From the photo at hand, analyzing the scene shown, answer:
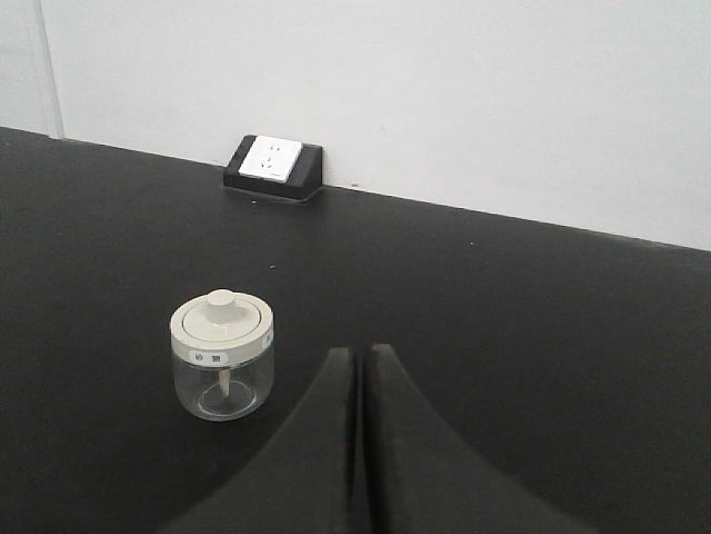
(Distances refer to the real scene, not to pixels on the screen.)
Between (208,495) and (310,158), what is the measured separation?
24.12 inches

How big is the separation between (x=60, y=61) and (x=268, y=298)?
0.748m

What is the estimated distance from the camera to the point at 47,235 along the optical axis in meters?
0.736

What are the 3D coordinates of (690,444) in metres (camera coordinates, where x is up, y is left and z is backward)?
(-0.163, -0.278, -0.460)

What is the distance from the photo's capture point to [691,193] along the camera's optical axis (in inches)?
30.57

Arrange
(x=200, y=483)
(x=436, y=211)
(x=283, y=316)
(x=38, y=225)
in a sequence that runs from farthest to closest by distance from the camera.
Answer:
(x=436, y=211)
(x=38, y=225)
(x=283, y=316)
(x=200, y=483)

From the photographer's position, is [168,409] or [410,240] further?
[410,240]

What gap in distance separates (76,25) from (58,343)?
2.346ft

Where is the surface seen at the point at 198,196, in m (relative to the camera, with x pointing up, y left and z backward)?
(0.084, 0.251, -0.880)

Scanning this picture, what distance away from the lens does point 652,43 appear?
0.712 metres

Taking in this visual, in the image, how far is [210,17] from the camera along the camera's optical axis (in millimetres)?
906

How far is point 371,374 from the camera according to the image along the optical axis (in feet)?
0.347

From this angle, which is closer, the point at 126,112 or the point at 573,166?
the point at 573,166

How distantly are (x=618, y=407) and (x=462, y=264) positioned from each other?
10.73 inches

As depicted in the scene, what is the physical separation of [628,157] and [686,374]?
0.353m

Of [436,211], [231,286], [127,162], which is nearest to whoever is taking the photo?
[231,286]

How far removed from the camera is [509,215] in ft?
2.860

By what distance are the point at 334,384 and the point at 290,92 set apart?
87.1cm

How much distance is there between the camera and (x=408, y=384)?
0.096 meters

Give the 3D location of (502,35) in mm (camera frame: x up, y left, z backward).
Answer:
(295, -203, -764)

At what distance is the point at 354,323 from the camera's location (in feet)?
1.933

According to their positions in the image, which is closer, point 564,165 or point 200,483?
point 200,483

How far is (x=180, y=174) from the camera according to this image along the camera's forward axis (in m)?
0.969
